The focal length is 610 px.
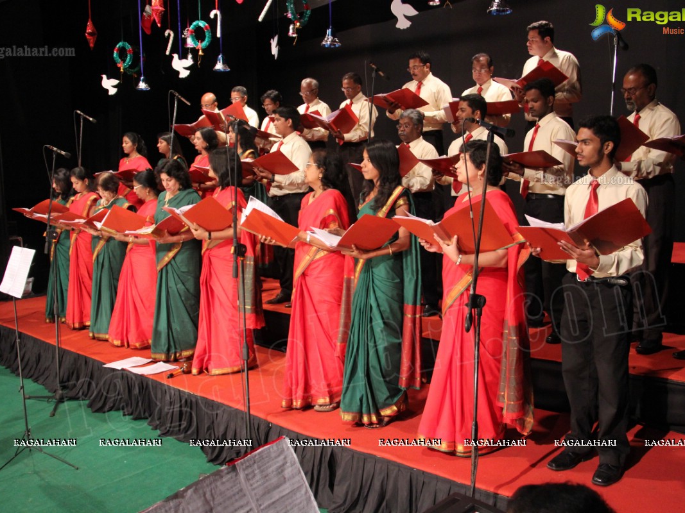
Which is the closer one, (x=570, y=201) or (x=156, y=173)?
(x=570, y=201)

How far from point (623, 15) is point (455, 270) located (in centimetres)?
349

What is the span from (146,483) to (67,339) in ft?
8.53

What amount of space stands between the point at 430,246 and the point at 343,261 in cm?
89

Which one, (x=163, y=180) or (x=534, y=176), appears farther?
(x=163, y=180)

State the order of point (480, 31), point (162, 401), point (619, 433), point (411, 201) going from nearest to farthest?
1. point (619, 433)
2. point (411, 201)
3. point (162, 401)
4. point (480, 31)

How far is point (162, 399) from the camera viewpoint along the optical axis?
3945 mm

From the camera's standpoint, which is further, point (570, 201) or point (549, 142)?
point (549, 142)

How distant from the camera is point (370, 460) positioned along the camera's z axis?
9.17ft

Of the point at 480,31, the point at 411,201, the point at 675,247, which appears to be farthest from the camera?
the point at 480,31

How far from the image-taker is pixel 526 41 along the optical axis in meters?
5.75

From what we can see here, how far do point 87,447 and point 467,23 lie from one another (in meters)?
5.01

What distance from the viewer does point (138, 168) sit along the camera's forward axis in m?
5.75

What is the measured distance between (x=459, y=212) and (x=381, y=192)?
828 millimetres

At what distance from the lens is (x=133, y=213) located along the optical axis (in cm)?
438

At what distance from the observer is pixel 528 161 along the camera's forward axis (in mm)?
3036

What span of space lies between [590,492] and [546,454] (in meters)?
1.86

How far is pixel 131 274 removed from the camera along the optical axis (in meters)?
4.95

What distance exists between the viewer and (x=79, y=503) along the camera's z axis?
119 inches

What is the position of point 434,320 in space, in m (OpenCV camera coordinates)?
(0.62, 0.44, 4.07)

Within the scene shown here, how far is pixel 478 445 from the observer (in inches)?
107

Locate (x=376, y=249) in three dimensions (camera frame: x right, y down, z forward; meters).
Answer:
(0.18, -0.04, 3.12)

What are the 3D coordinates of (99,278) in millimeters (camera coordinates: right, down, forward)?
(-2143, 196, 5412)
